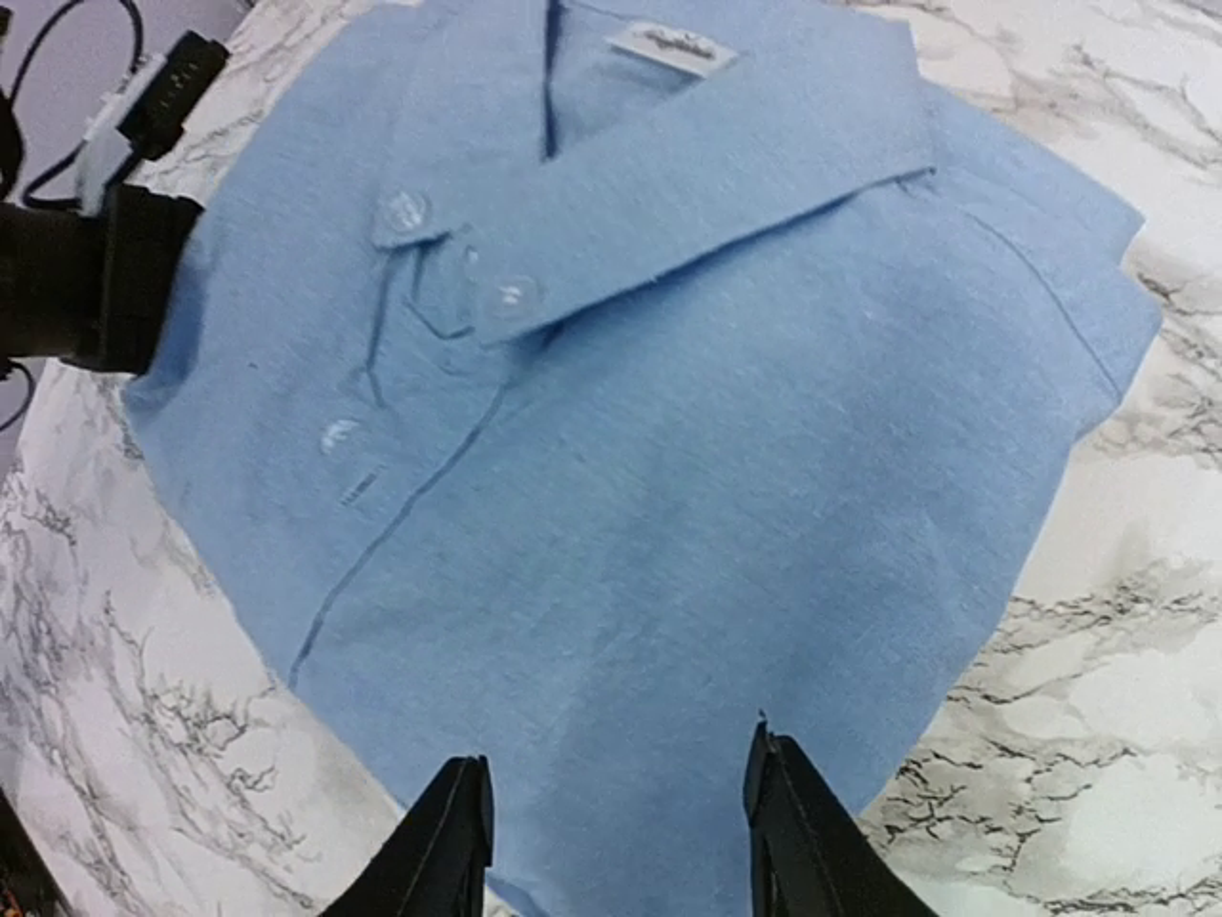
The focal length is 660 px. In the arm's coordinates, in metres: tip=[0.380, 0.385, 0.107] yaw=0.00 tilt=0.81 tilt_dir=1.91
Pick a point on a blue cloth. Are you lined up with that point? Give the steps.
Blue cloth: pixel (736, 440)
Where the gripper would land if it went straight down: (682, 738)
Error right in the picture ≈ 0.017 m
Error up in the picture ≈ 0.069 m
Picture right, in the arm's axes = (cos(yaw), sin(yaw)) = (cos(0.00), sin(0.00)) = (1.000, 0.000)
Picture up, in the arm's axes = (-sin(yaw), cos(yaw)) = (0.000, 1.000)
Move = error right · picture right + error up · picture up = 0.017 · (1.000, 0.000) + 0.069 · (0.000, 1.000) = (0.017, 0.069) m
Target = tip + move = (0.380, 0.385) + (0.017, 0.069) = (0.397, 0.454) m
Length of the move = √(0.017² + 0.069²) = 0.071 m
Lined up (within 0.02 m)? 0.071 ≥ 0.02, so no
